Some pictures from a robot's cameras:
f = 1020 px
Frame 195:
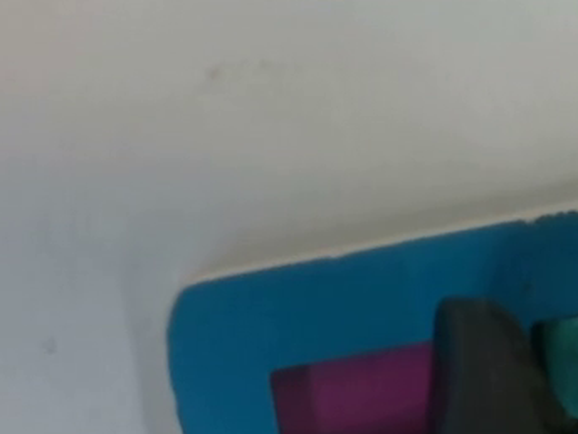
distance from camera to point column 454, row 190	138 millimeters
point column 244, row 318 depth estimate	132 millimeters
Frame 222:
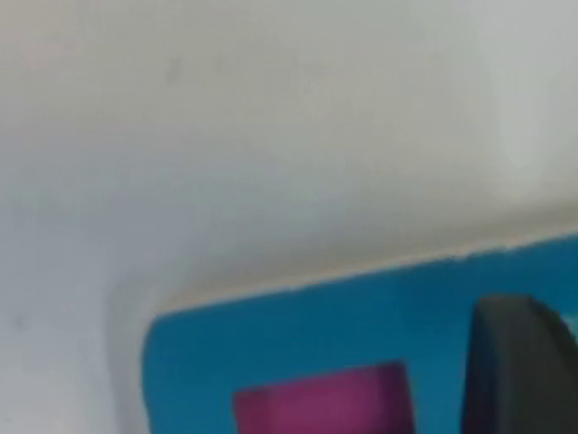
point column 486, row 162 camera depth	150 millimeters
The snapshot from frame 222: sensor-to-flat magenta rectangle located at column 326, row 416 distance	133 millimeters
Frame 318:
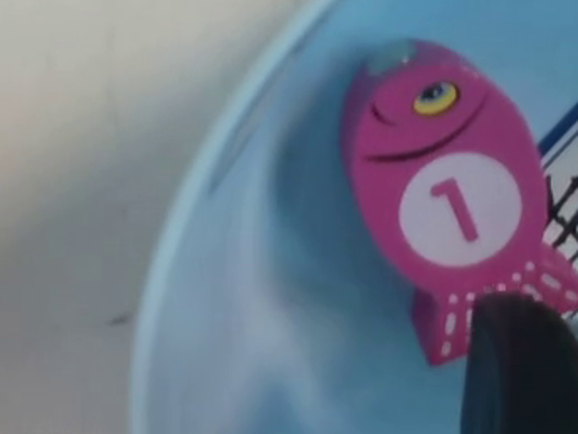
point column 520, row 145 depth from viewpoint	125 millimeters
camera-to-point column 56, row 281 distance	144 millimeters
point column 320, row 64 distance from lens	128 millimeters
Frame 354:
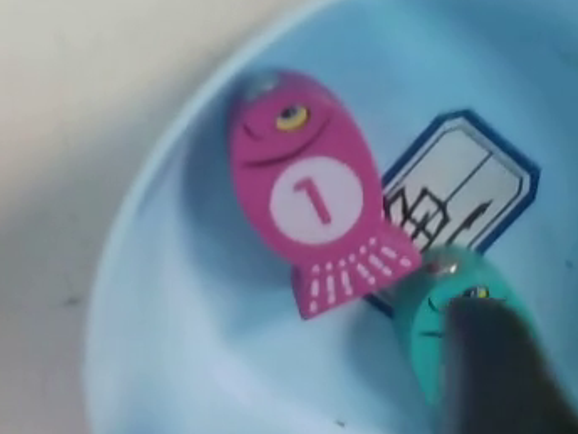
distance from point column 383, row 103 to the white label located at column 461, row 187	21 millimeters
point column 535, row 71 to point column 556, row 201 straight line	25 millimeters
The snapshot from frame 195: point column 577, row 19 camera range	135 millimeters
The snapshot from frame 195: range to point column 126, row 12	135 millimeters
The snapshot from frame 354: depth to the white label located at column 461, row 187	180 millimeters
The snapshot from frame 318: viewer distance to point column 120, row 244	142 millimeters
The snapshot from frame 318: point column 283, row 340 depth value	144 millimeters
